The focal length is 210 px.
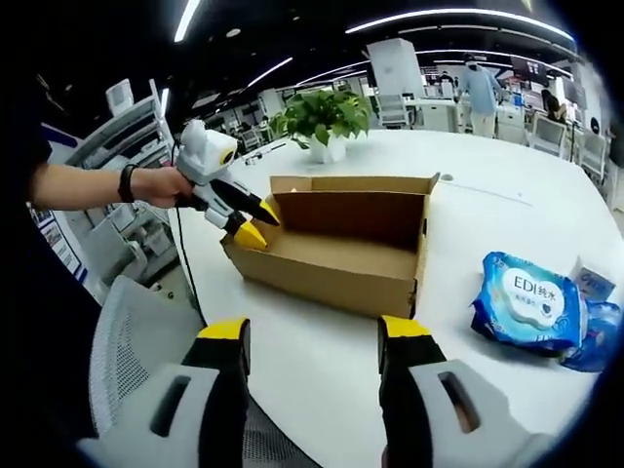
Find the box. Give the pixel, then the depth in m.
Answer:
(341,249), 0.347 m

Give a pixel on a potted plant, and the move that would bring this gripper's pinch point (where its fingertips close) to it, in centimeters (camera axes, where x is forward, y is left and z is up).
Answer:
(322, 117), offset (49.9, -2.1, 44.1)

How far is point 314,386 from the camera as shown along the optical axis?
7.03 inches

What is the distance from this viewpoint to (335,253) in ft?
1.130

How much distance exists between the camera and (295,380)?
0.189 metres

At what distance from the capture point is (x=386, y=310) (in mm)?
204

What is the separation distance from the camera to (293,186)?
0.472 meters

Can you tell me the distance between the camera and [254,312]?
289mm

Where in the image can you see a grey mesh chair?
(127, 331)

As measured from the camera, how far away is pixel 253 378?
199mm

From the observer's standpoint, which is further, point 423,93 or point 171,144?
point 423,93

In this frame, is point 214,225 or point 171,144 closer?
point 214,225

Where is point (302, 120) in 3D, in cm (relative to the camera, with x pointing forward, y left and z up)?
(63.3, 3.4, 37.7)

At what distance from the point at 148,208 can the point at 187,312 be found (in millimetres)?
873

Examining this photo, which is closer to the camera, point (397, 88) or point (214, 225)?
point (214, 225)

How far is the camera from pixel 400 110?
2.632 meters

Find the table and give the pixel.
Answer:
(507,214)

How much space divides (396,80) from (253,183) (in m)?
5.283

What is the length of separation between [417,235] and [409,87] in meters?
5.515

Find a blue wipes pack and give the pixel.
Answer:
(526,307)

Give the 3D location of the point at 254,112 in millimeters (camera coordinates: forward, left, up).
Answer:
(5558, 1825, 3727)

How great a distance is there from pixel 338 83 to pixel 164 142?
5376 millimetres
